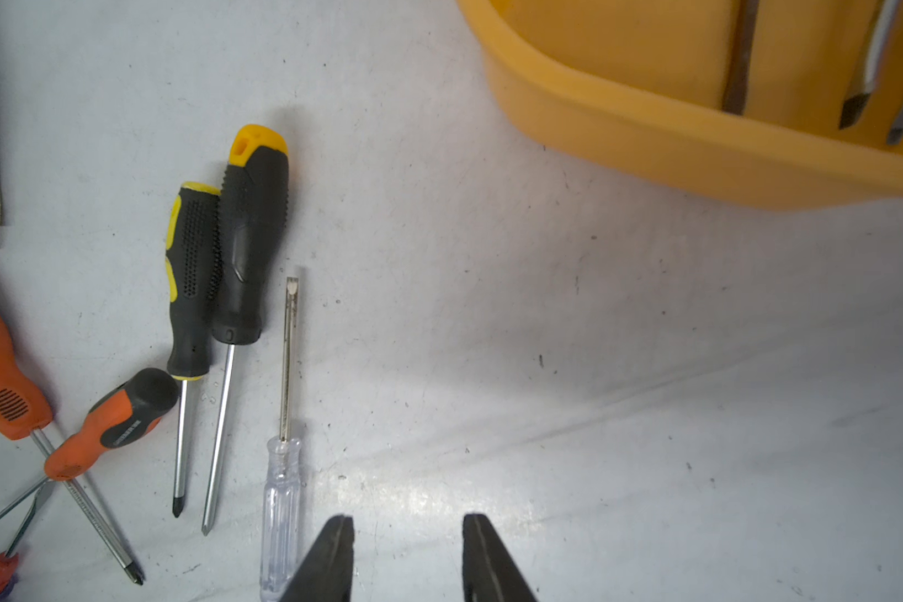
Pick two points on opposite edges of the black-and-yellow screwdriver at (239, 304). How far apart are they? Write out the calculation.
Real size ≈ 18.4 cm
Edges: (208, 531), (264, 127)
Apparent size = √((264 - 208)² + (531 - 127)²) = 408 px
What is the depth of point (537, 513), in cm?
15.7
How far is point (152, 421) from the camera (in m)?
0.18
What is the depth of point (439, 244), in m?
0.16
